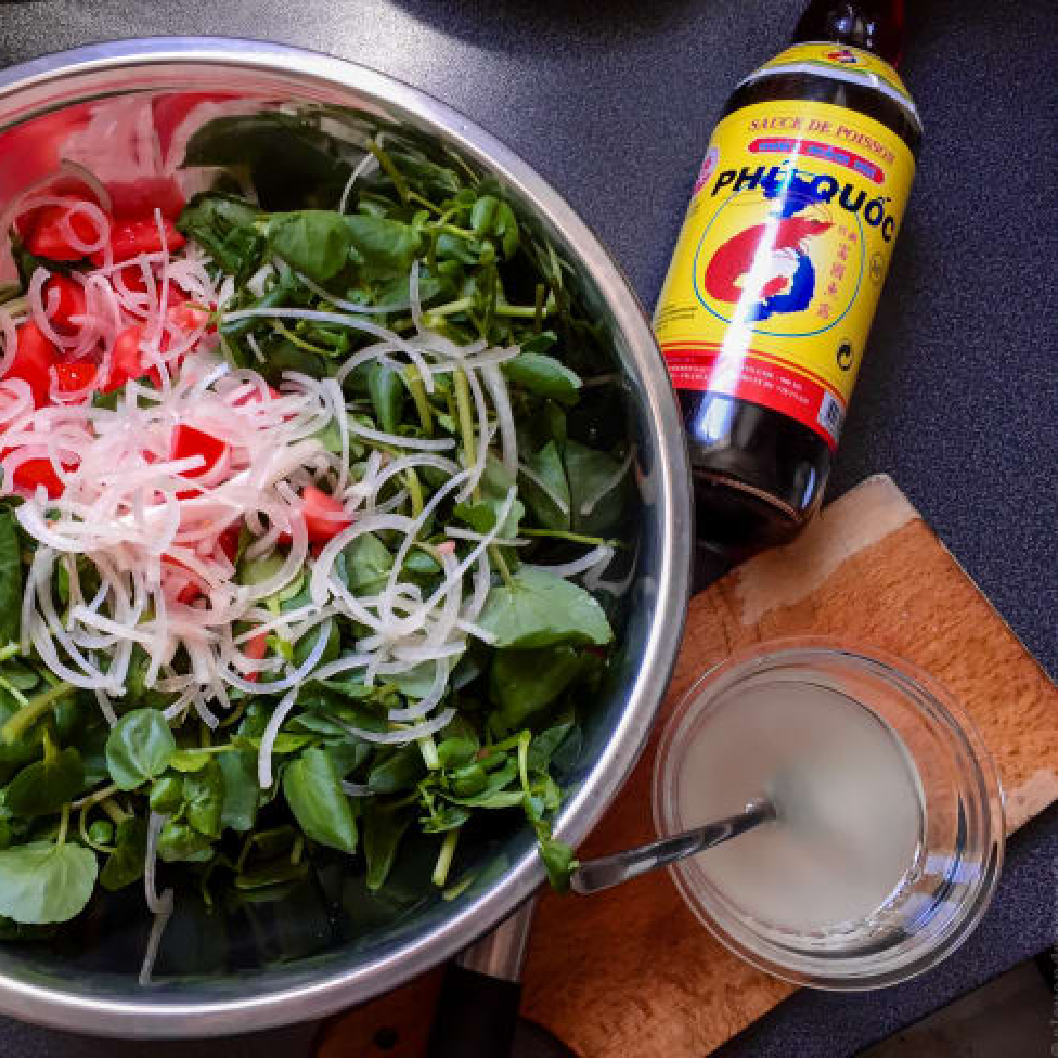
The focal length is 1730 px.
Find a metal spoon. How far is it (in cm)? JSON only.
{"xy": [666, 850], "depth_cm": 57.8}
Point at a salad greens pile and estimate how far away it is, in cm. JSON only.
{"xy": [200, 779], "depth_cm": 51.5}
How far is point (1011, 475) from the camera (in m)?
0.67
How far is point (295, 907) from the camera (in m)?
0.56
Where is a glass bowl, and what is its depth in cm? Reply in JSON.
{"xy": [939, 840], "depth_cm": 62.7}
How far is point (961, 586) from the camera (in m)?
0.65
